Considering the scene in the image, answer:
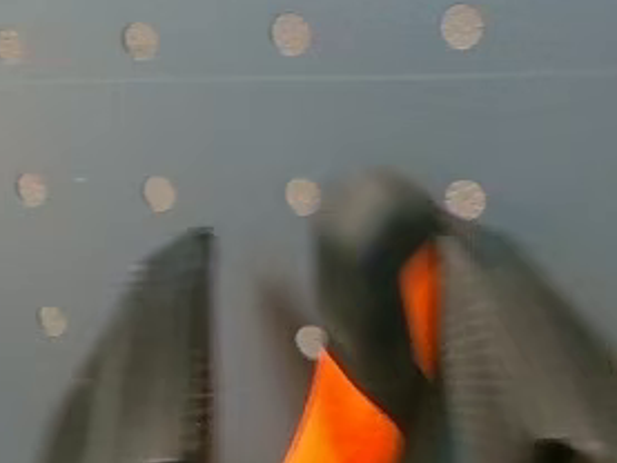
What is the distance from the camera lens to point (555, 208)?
122 mm

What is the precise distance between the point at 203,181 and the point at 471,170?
41mm

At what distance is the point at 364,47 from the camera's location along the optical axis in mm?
122

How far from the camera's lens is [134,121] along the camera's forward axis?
137 millimetres

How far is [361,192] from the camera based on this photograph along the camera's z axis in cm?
12.0

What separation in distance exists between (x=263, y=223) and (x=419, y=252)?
30 millimetres

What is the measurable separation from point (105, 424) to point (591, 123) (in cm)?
7.2

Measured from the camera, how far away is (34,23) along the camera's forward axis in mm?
136

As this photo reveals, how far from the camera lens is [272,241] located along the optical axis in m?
0.14

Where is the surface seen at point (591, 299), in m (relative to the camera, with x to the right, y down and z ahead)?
(0.039, 0.009, 0.124)

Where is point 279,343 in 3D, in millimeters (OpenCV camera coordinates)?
(-5, 18, 143)

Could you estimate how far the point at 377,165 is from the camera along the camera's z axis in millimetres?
127

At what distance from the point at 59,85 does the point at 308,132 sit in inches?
1.65

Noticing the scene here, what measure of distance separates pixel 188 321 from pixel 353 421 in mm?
33

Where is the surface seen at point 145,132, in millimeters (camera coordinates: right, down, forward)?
(-26, -16, 137)

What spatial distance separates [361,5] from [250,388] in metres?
0.07

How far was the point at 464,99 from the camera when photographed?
120 millimetres

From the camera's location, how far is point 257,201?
135 millimetres
